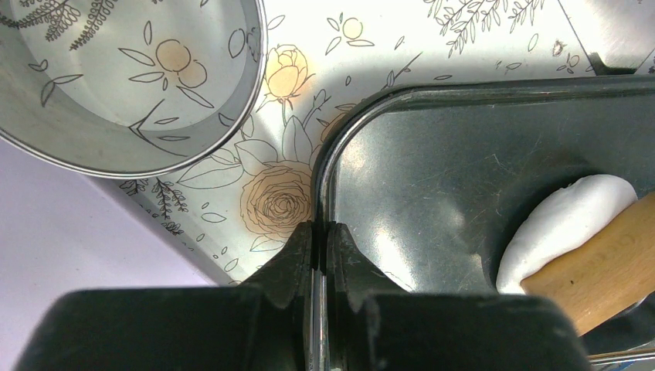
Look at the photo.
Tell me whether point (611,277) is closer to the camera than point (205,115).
no

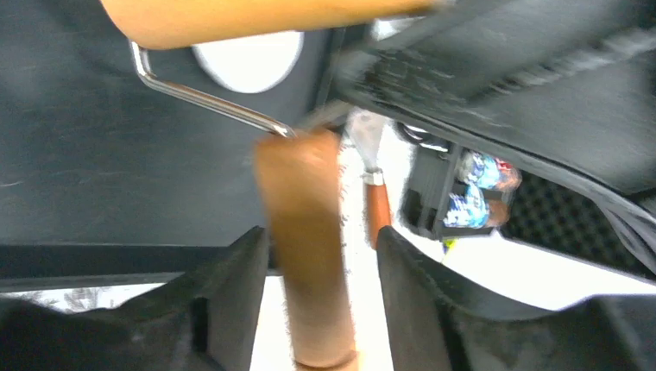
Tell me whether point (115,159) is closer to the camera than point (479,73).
no

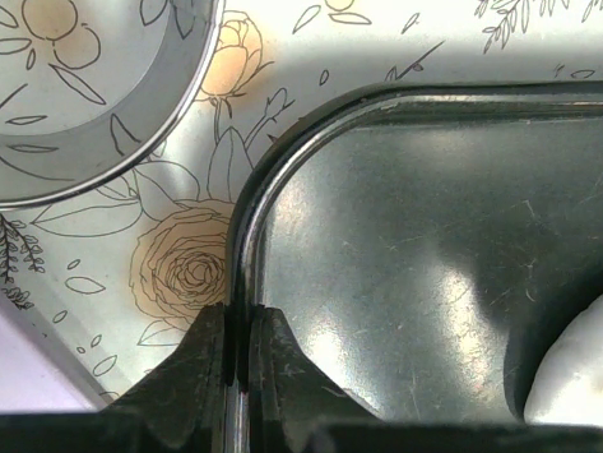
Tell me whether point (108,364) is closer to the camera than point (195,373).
no

